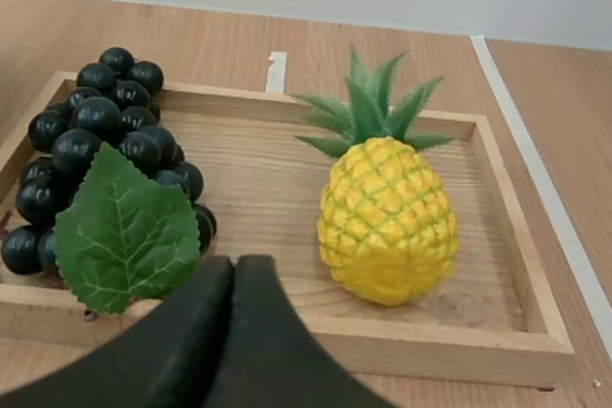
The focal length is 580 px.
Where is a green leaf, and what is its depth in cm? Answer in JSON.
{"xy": [127, 235], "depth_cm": 21.8}
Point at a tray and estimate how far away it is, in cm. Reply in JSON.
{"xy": [488, 326], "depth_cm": 24.9}
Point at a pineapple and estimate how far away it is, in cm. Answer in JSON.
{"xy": [385, 221], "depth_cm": 21.7}
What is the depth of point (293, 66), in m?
0.422
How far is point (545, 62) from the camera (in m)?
0.463
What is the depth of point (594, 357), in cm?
25.1
